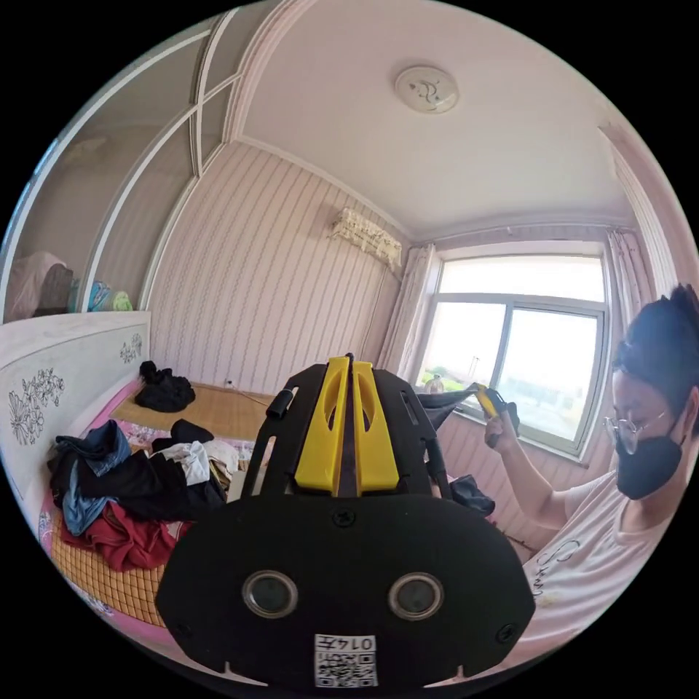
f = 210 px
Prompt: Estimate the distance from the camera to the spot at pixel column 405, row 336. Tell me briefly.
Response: About 2.50 meters.

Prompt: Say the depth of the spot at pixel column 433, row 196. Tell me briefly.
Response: 1.72 meters or so.

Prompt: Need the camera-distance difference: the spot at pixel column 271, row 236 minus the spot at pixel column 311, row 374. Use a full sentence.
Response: The spot at pixel column 271, row 236 sits 1.58 meters further back.

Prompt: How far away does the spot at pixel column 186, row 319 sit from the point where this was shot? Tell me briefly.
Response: Maybe 1.45 meters.

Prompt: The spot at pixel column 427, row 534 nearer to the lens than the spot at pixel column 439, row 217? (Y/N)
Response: Y

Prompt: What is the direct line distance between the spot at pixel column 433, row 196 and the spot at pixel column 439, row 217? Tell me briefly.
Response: 0.37 meters or so.

